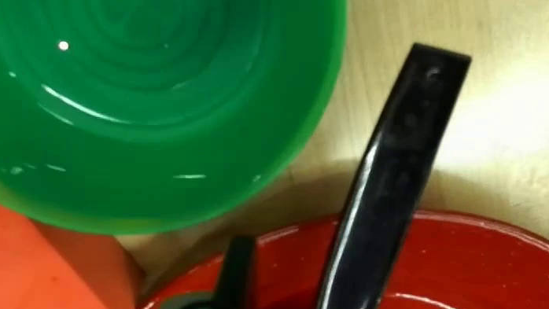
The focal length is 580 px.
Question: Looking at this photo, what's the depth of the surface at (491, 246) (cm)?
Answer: 21 centimeters

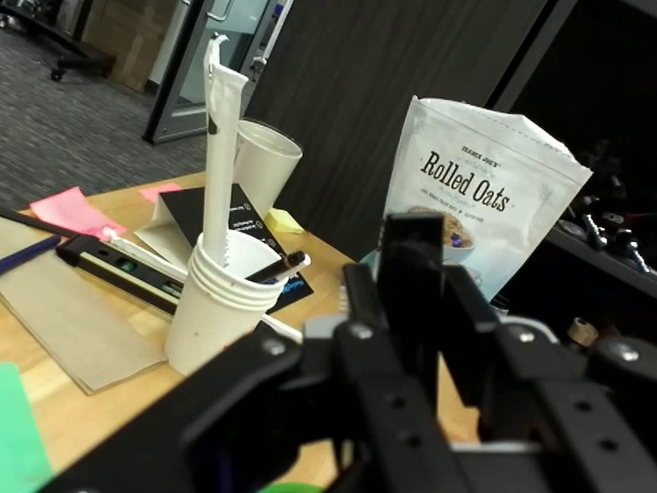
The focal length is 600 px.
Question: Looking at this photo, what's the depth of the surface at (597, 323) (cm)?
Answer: 121 centimeters

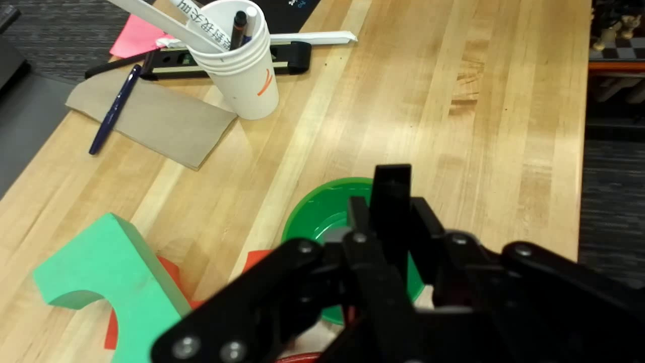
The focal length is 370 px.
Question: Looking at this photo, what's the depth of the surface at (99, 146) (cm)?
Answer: 45 centimeters

